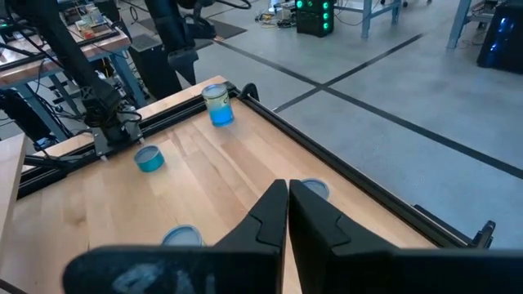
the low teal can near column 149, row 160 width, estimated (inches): 2.4
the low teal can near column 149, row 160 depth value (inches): 24.7
